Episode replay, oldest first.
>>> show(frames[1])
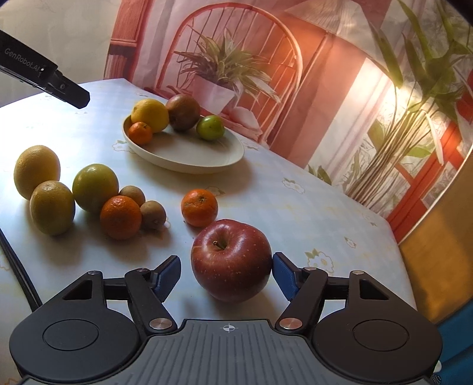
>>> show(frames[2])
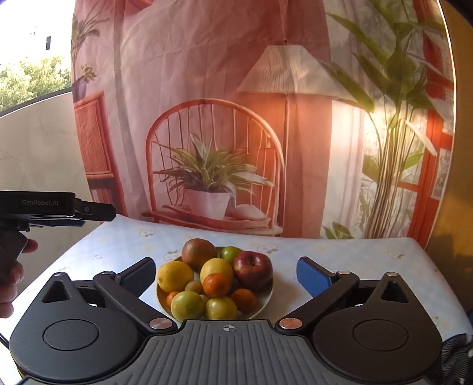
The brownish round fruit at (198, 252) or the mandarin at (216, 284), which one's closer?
the mandarin
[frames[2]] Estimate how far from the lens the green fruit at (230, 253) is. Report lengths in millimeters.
400 millimeters
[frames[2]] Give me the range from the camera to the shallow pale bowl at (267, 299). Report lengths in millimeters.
314 millimeters
